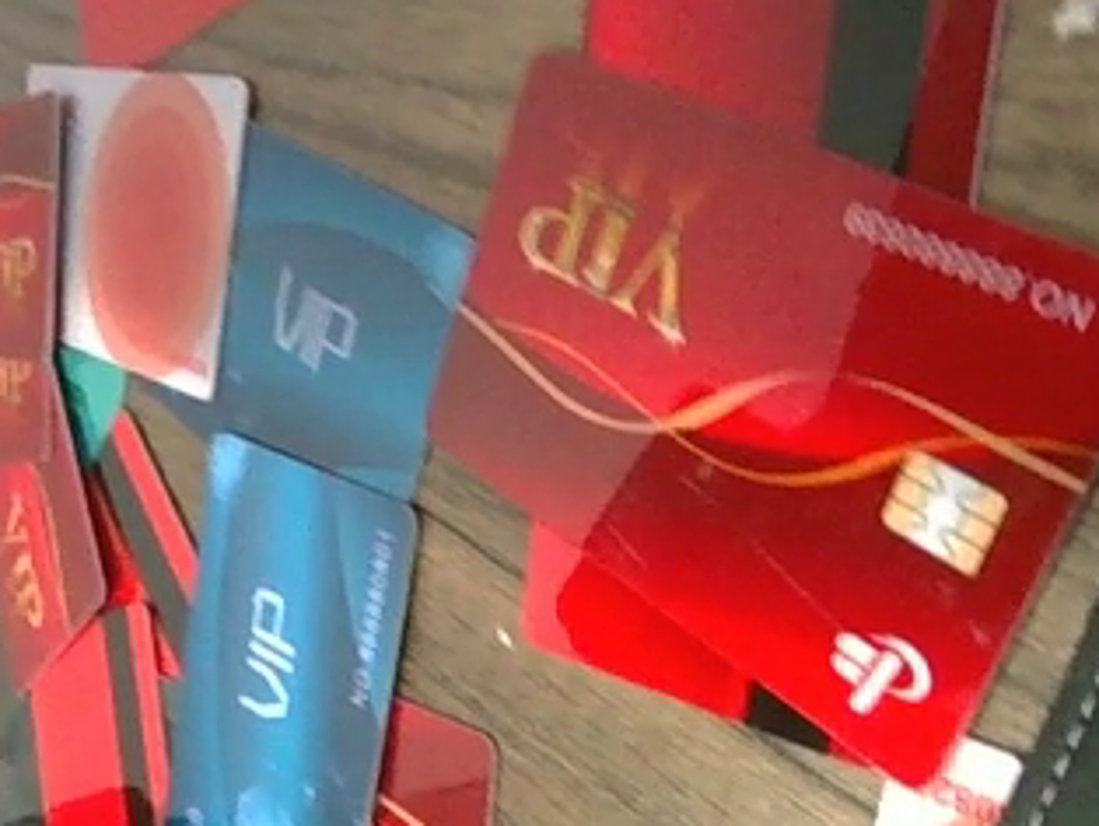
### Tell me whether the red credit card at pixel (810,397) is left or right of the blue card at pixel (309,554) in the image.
Right

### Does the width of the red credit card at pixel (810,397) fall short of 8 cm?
Yes

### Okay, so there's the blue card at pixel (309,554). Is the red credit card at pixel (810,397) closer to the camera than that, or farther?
Closer

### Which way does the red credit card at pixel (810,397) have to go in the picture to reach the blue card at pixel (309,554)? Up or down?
Down

